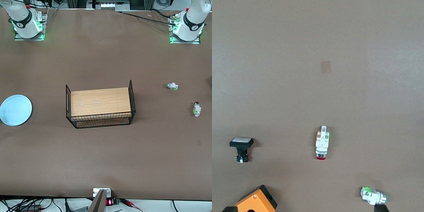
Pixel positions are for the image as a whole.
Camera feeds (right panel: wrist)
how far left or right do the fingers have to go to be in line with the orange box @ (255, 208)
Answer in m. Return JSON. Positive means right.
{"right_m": -0.150}

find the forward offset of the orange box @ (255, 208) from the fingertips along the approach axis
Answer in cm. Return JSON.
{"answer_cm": 36.8}

